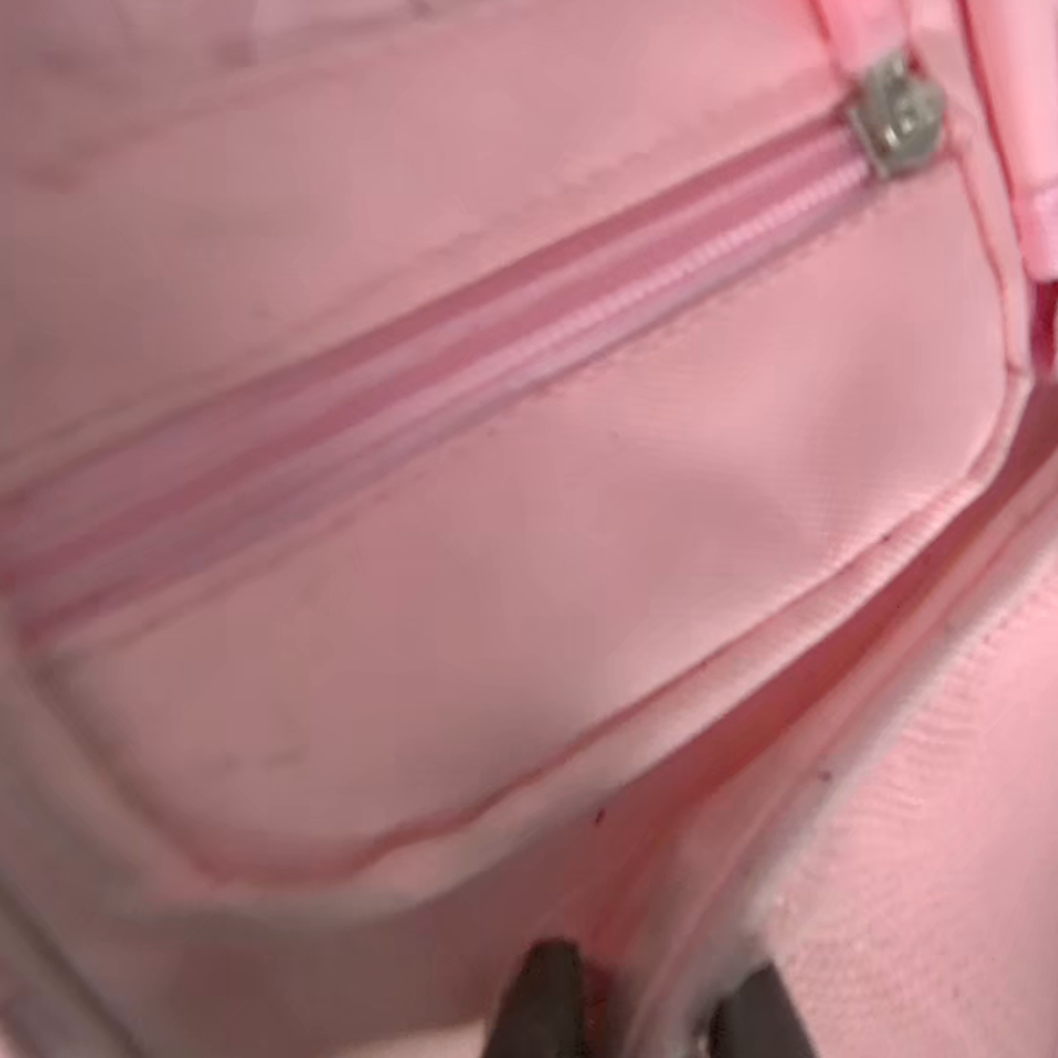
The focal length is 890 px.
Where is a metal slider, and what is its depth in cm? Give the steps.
Position in the image: (894, 127)
Edge pixels: (875, 64), (926, 165)
Size in pixels = sqrt((926 - 875)**2 + (165 - 64)**2) = 113 px
Actual size ~ 1.2 cm
Distance from the camera = focal length * actual size / size in pixels = 890 * 1.2 / 113 = 9.5 cm
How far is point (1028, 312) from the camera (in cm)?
12.1
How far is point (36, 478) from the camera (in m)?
0.063
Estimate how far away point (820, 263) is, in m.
0.095
